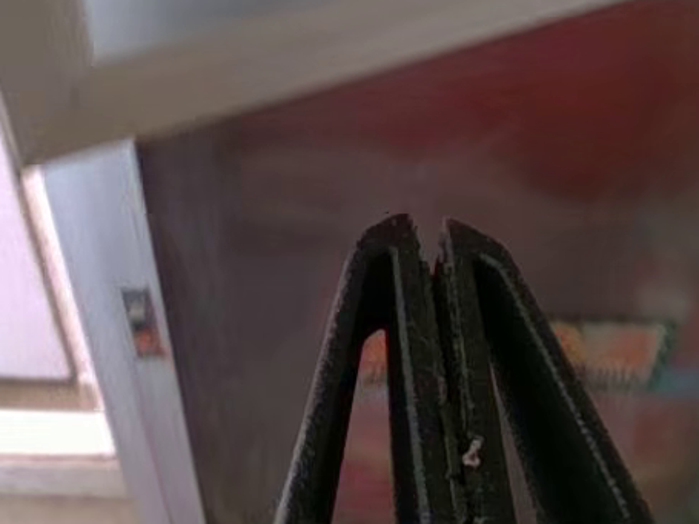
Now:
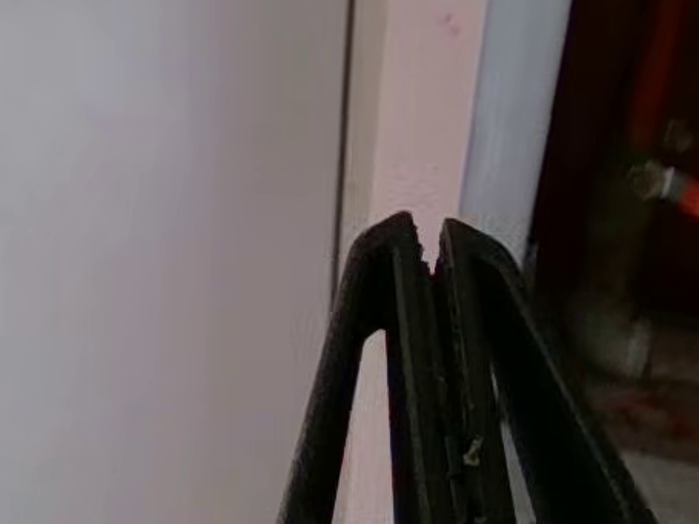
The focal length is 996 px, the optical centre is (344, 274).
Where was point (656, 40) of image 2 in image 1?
out of view
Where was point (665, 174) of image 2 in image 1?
out of view
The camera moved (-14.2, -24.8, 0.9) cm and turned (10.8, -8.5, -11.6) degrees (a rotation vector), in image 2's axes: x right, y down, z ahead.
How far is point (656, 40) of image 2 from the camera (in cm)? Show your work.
Match in image 1: out of view, so can't triangulate
Estimated depth: about 54.3 cm
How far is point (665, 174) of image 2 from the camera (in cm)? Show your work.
Match in image 1: out of view, so can't triangulate
Estimated depth: about 55.6 cm
